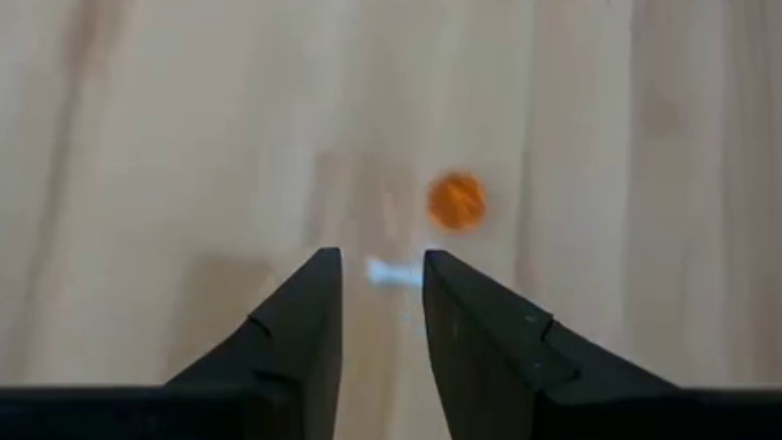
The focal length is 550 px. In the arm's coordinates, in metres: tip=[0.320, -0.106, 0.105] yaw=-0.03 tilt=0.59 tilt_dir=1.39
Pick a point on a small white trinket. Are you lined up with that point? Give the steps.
Small white trinket: pixel (390, 271)
Going straight down, the gripper lands at: (334, 292)
Error right in the picture ~ 0.022 m
Error up in the picture ~ 0.008 m
Picture right, in the arm's axes = (cos(yaw), sin(yaw)) = (cos(-0.03), sin(-0.03)) = (1.000, -0.030)
Picture up, in the arm's axes = (-sin(yaw), cos(yaw)) = (0.030, 1.000)
Move = error right * picture right + error up * picture up = 0.022 * (1.000, -0.030) + 0.008 * (0.030, 1.000) = (0.022, 0.007) m
New position = tip + move = (0.320, -0.106) + (0.022, 0.007) = (0.342, -0.099) m
Length of the move = sqrt(0.022**2 + 0.007**2) = 0.023 m
Lined up (within 0.02 m)? 0.023 >= 0.02, so no
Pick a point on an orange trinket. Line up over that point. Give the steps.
Orange trinket: pixel (457, 200)
Going straight down, the gripper lands at: (334, 292)
Error right in the picture ~ 0.049 m
Error up in the picture ~ 0.035 m
Picture right, in the arm's axes = (cos(yaw), sin(yaw)) = (cos(-0.03), sin(-0.03)) = (1.000, -0.030)
Picture up, in the arm's axes = (-sin(yaw), cos(yaw)) = (0.030, 1.000)
Move = error right * picture right + error up * picture up = 0.049 * (1.000, -0.030) + 0.035 * (0.030, 1.000) = (0.050, 0.034) m
New position = tip + move = (0.320, -0.106) + (0.050, 0.034) = (0.370, -0.072) m
Length of the move = sqrt(0.050**2 + 0.034**2) = 0.060 m
Lined up to begin with (within 0.02 m)? 0.060 >= 0.02, so no
